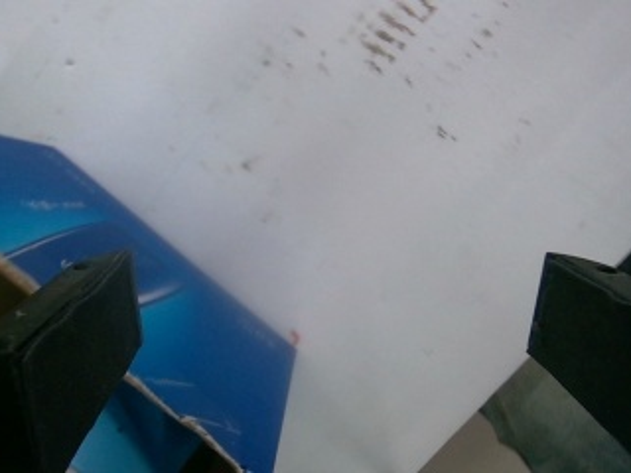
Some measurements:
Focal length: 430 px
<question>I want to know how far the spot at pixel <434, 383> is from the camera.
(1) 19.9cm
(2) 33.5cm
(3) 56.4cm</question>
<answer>2</answer>
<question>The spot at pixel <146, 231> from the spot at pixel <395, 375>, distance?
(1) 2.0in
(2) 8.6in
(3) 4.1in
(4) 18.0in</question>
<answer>2</answer>
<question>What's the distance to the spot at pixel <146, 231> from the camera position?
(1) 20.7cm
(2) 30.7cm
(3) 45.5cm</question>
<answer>2</answer>
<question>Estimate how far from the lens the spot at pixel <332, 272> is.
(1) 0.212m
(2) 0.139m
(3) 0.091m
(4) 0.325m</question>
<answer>4</answer>
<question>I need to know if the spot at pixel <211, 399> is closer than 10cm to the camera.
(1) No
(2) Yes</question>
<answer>1</answer>
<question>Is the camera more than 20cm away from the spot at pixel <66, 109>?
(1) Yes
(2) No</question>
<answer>1</answer>
